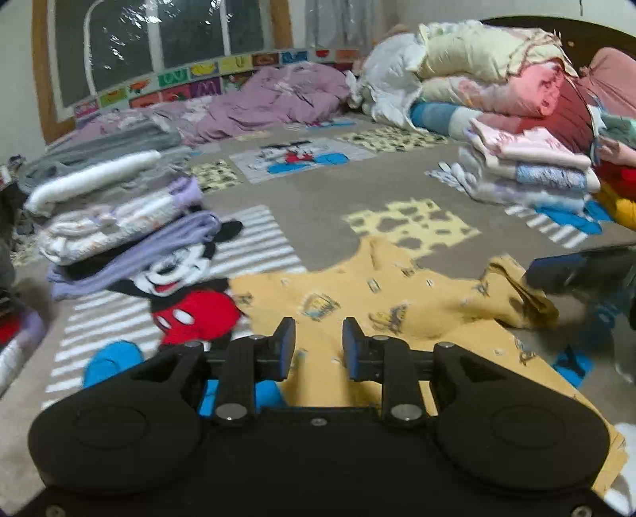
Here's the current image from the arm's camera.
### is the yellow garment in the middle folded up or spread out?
spread out

### Depth to the spot at (x=278, y=95), please. Measure in m.
1.268 m.

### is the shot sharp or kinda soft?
a bit soft

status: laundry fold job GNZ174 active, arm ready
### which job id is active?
GNZ174

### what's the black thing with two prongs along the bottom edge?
It's the gripper, with its two jaws pointing at the bed.

